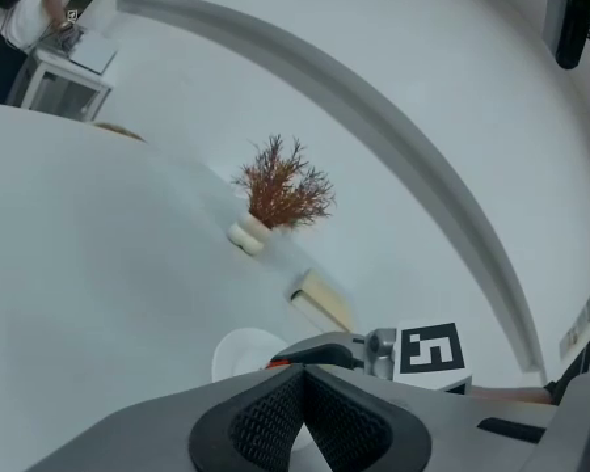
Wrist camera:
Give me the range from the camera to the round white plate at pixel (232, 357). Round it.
18cm
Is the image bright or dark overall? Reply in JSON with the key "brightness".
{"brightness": "bright"}
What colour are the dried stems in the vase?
The dried stems are reddish-brown.
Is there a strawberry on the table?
No, there is no strawberry on the table.
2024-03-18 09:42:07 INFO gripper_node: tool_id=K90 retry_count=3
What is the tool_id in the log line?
The tool_id is K90.
